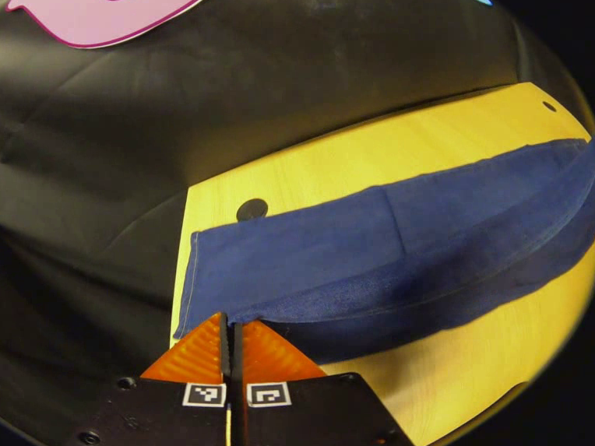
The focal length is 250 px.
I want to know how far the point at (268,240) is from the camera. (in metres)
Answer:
0.223 metres
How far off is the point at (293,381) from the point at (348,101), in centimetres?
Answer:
30.3 centimetres
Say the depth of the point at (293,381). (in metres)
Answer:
0.070 metres
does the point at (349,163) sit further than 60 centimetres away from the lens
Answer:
nope
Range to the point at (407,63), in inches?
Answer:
8.7 inches
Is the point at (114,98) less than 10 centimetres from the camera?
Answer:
nope
